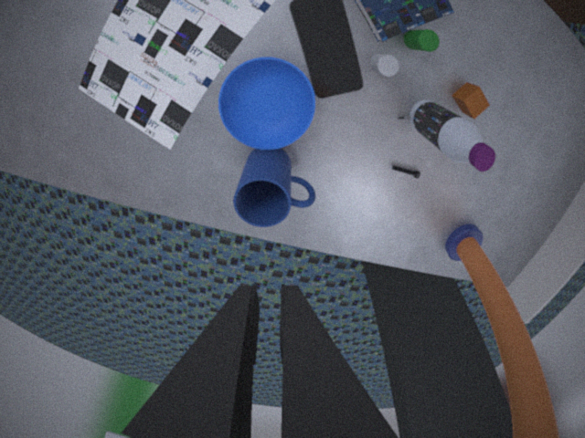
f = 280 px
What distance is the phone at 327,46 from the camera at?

319 millimetres

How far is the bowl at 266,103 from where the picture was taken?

370 millimetres

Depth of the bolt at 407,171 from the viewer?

424 millimetres

